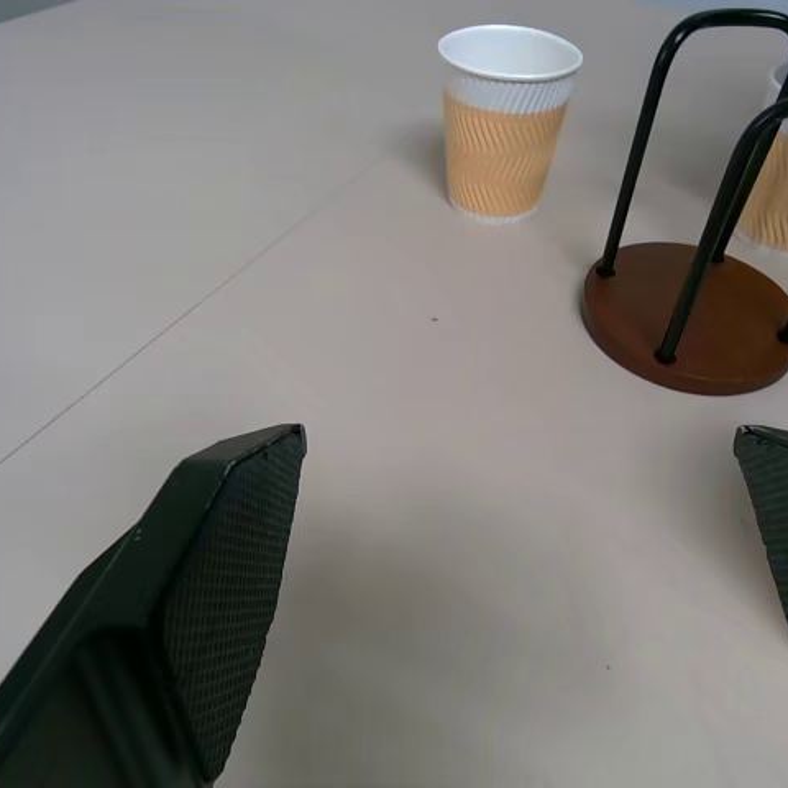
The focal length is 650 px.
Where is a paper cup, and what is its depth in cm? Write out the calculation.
Pixel: (508, 89)
Opposite edges: (445, 123), (560, 123)
Span in the image = 560 − 445 = 115 px
True span ≈ 6.0 cm
Distance = focal length × true span ÷ span in the image = 650 × 6.0 ÷ 115 = 33.9 cm
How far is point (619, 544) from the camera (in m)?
0.23
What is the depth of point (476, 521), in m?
0.23
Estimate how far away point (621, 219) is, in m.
0.30
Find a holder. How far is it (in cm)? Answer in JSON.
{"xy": [741, 345], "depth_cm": 29.0}
